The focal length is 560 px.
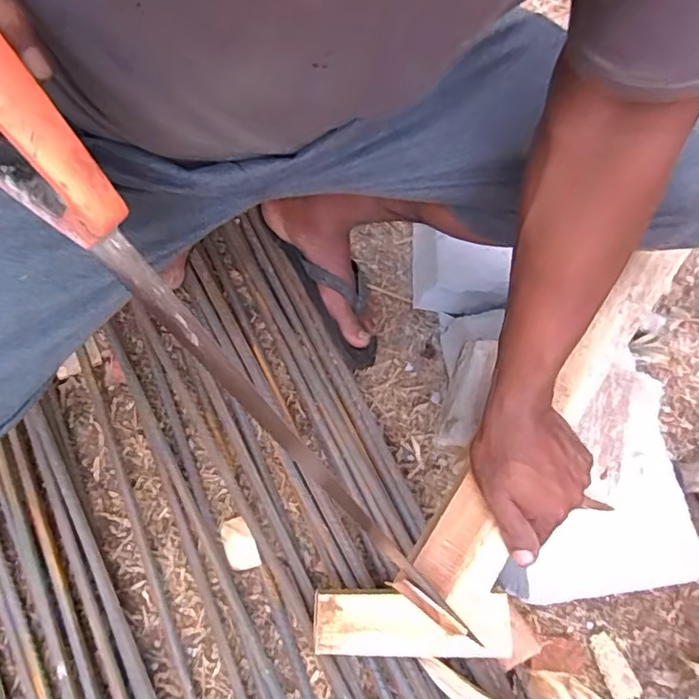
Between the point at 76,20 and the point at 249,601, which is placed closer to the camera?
the point at 76,20

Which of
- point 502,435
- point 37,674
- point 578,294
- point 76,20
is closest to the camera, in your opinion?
point 76,20

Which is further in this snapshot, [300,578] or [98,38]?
[300,578]

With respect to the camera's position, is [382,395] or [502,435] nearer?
[502,435]

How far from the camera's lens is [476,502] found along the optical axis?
46.9 centimetres

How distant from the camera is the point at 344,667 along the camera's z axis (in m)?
0.61

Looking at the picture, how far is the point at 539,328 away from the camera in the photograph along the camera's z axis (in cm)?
41.4

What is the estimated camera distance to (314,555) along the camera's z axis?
0.67 m

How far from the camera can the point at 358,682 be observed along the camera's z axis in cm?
62.1

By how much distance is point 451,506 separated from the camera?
0.47m

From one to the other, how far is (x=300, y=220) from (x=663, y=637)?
0.68 meters

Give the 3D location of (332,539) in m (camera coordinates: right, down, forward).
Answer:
(-0.023, 0.215, 0.636)

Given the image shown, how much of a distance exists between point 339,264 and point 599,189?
1.255 ft

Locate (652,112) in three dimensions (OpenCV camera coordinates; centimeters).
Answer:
(16.1, -12.8, 32.5)

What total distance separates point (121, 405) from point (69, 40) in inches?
19.09

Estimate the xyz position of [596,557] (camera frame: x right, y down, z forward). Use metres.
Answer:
(0.268, 0.229, 0.654)

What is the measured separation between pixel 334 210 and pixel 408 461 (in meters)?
0.33

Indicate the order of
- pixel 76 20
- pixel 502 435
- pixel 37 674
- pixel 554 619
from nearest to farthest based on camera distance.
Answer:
1. pixel 76 20
2. pixel 502 435
3. pixel 37 674
4. pixel 554 619

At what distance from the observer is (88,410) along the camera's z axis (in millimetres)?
661

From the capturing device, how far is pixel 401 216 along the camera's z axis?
628mm

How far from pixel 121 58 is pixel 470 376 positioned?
17.73 inches

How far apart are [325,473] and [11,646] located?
0.39 m

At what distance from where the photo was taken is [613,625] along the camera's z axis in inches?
28.81
